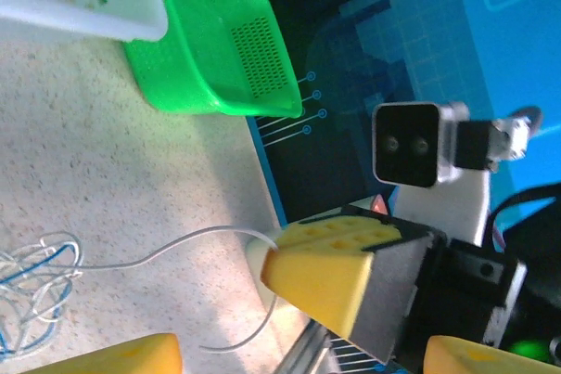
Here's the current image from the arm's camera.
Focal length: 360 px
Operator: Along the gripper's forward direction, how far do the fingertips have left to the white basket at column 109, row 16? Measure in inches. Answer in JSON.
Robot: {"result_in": 8.7}
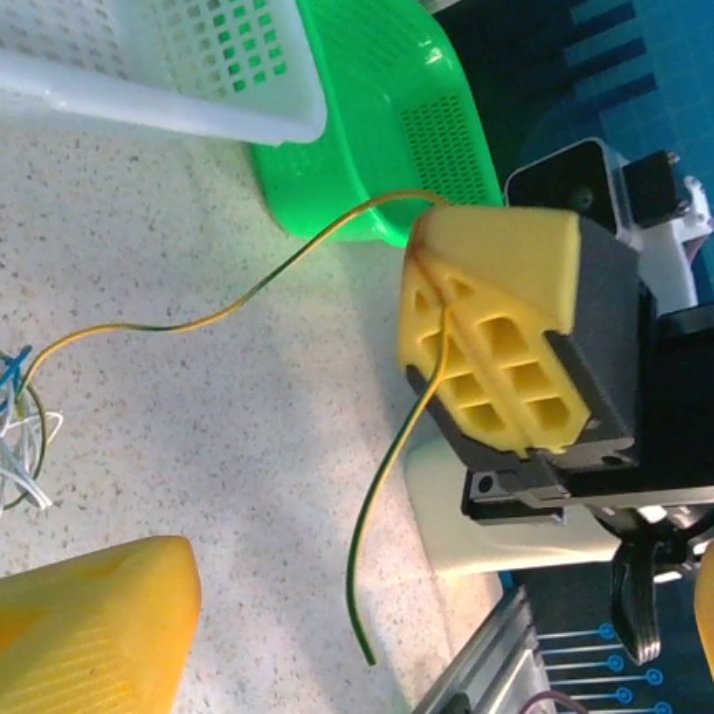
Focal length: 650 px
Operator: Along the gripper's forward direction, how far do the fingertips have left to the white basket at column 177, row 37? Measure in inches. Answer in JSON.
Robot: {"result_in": 14.5}
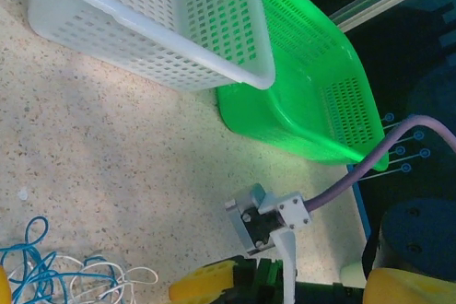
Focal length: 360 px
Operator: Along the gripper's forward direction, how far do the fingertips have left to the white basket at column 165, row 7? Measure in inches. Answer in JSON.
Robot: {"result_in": 16.7}
